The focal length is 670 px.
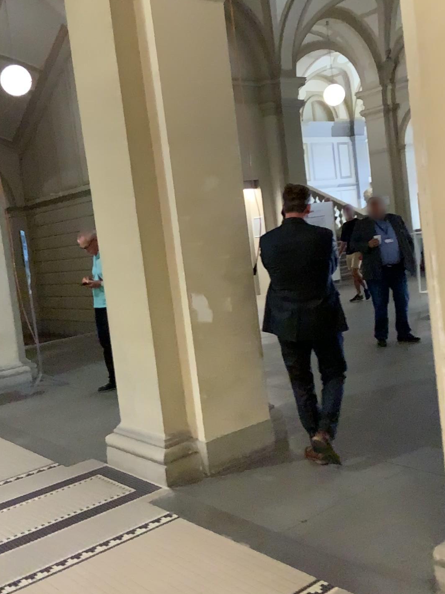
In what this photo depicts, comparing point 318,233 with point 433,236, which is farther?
point 318,233

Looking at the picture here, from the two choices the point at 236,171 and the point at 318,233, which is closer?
the point at 318,233

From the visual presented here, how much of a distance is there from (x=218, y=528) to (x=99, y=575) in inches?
25.7

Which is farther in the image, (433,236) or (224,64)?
(224,64)

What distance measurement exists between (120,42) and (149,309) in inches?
65.9

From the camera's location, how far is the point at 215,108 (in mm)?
4299

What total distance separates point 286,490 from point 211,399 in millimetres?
787

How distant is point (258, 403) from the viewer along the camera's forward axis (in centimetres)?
458

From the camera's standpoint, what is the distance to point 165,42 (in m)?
4.09

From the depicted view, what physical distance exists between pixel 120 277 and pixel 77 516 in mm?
1474

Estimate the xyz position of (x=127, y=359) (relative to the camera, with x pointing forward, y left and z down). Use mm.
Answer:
(4449, 632, 412)

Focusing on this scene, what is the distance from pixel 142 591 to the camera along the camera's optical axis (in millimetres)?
2937

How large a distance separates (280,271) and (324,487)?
4.19 ft

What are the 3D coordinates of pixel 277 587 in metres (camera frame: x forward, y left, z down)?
(2.84, -0.23, 1.22)

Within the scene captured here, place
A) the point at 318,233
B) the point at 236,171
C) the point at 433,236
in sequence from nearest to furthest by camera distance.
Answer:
1. the point at 433,236
2. the point at 318,233
3. the point at 236,171

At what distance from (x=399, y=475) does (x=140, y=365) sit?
173cm

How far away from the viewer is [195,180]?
4.24 metres

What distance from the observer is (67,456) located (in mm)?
4976

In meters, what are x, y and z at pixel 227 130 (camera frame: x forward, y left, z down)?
(4.38, -0.03, -1.10)

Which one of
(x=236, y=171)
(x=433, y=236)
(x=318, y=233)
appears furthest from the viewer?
(x=236, y=171)

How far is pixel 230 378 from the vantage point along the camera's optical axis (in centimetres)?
443

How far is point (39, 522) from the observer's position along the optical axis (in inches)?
150

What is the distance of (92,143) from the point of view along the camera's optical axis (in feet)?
14.4
